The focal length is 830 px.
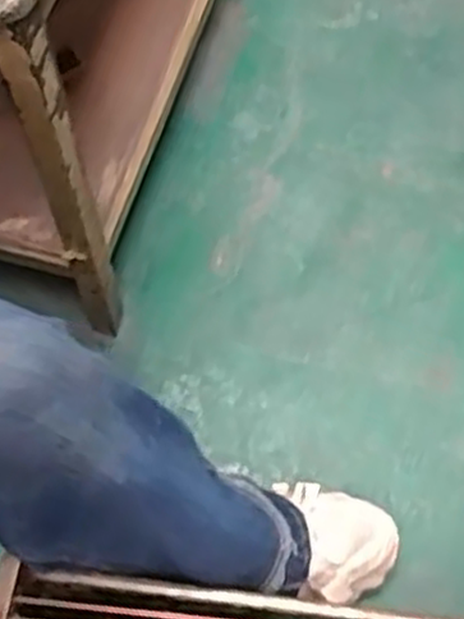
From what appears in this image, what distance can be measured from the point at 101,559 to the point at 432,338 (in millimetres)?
485

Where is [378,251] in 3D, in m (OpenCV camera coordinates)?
(0.183, -0.074, 1.035)

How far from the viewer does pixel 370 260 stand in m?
1.031

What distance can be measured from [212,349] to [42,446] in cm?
50.9

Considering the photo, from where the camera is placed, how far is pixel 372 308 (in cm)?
100.5

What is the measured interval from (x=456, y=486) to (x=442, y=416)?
2.90 inches

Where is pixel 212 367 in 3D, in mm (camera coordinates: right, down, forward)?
(-22, 65, 975)

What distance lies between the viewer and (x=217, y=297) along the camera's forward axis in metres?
1.033

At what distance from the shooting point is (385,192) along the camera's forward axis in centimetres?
106.1

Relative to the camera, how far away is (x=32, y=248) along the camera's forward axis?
85.0 cm

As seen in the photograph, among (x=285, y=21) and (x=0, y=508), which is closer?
(x=0, y=508)

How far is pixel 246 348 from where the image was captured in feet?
3.245

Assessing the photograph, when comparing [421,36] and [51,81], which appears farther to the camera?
[421,36]

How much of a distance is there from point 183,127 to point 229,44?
6.34 inches

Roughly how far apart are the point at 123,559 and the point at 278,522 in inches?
5.61

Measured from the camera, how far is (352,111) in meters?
1.145

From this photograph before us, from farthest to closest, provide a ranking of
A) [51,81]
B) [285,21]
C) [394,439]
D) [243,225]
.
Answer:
[285,21] → [243,225] → [394,439] → [51,81]

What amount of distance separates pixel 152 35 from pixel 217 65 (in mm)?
218

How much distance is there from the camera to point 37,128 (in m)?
0.624

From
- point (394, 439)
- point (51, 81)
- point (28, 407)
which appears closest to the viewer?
point (28, 407)

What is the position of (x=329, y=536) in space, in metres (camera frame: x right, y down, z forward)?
(0.091, 0.210, 0.818)

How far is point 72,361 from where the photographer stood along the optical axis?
494 mm
